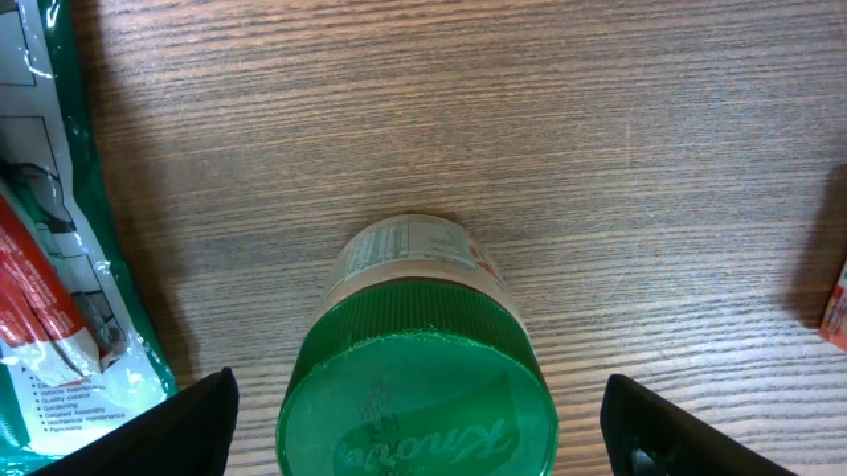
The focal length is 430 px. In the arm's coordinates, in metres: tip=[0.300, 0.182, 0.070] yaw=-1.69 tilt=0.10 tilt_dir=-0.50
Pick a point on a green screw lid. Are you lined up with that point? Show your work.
Green screw lid: pixel (413, 385)
Spot straight below the gripper: (418, 394)
Error right in the picture ≈ -0.002 m
Error up in the picture ≈ 0.005 m
Picture right, in the arm's axes = (cos(yaw), sin(yaw)) = (cos(-1.69), sin(-1.69)) = (-0.119, -0.993)
Picture up, in the arm's axes = (-sin(yaw), cos(yaw)) = (0.993, -0.119)
Move = error right × picture right + error up × picture up = -0.002 × (-0.119, -0.993) + 0.005 × (0.993, -0.119) = (0.005, 0.001) m
New position = tip + move = (0.300, 0.182) + (0.005, 0.001) = (0.305, 0.183) m
Distance to move = √(0.005² + 0.001²) = 0.005 m
Lined up (within 0.02 m)? 0.005 < 0.02, so yes
